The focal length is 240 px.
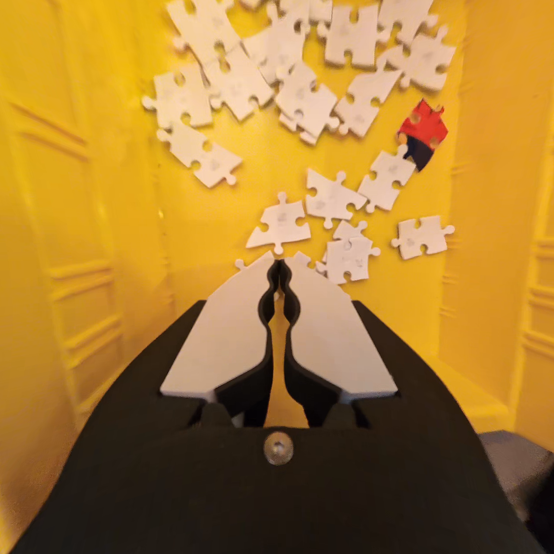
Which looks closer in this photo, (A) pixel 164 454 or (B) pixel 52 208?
(A) pixel 164 454

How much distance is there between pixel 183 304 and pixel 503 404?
195 mm

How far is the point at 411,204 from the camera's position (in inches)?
6.15

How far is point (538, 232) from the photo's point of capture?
0.115 m

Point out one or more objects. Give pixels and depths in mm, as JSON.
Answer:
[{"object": "yellow bin", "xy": [85, 209], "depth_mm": 89}]

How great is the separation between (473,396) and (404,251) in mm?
95

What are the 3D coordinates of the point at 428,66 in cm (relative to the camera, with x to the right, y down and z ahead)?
(8.8, -12.1, 14.0)

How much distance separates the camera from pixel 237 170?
0.471ft

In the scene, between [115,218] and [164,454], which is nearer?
[164,454]

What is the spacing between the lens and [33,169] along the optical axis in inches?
2.80

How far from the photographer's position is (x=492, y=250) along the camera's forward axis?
135 millimetres

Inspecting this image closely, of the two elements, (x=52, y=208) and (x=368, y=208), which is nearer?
(x=52, y=208)

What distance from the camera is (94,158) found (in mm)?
95

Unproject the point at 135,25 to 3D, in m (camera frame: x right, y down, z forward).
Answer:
(-0.072, -0.128, 0.126)

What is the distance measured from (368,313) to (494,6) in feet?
0.580

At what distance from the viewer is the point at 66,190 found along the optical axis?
0.268 feet

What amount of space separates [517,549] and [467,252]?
0.487ft

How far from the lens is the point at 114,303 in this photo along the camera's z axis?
0.102 meters
